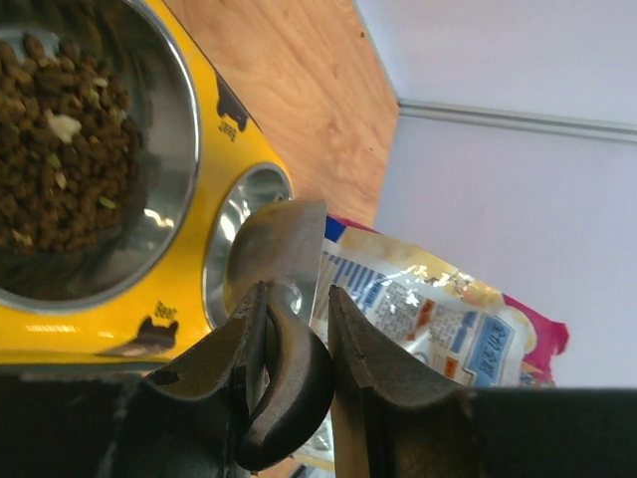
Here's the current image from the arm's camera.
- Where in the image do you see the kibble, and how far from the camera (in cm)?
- (14, 139), 17.0 centimetres
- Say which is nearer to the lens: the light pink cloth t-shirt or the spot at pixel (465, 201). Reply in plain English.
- I can't spot any light pink cloth t-shirt.
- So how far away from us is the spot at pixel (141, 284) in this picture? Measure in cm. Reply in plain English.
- Roughly 22.1 centimetres from the viewpoint.
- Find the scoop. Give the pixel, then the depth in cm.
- (278, 239), 18.2 centimetres
